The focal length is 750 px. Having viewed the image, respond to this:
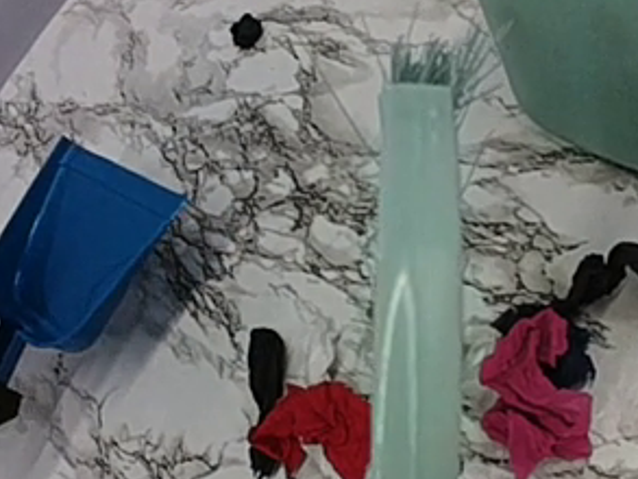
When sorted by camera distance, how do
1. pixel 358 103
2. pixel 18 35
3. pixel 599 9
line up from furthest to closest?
pixel 18 35, pixel 358 103, pixel 599 9

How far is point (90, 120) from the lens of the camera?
1.838 ft

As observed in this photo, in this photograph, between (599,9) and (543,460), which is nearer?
(599,9)

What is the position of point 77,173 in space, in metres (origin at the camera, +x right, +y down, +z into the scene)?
(-0.150, -0.042, 0.450)

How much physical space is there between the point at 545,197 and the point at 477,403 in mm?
119

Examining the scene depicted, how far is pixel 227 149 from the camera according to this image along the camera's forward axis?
492 millimetres

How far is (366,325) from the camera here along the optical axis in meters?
0.40

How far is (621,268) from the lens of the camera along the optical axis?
334mm

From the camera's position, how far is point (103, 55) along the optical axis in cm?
58.8

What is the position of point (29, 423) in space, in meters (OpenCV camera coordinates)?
(-0.193, 0.118, 0.462)

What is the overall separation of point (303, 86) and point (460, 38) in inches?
4.21

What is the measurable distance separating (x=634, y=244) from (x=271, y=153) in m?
0.24

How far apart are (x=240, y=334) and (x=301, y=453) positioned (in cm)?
8.5

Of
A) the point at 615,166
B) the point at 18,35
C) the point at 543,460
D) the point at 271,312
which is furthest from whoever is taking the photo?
the point at 18,35

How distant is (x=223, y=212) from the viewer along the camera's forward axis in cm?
47.1

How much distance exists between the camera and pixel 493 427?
1.111ft

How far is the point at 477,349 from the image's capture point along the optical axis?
373 millimetres

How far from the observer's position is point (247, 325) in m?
0.43

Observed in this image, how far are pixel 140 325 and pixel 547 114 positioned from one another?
27.2cm

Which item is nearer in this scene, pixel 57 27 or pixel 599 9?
pixel 599 9

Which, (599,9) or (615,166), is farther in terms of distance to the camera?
(615,166)

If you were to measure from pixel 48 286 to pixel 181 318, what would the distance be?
0.08 meters

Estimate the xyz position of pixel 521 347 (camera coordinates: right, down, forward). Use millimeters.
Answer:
(91, 48, 327)
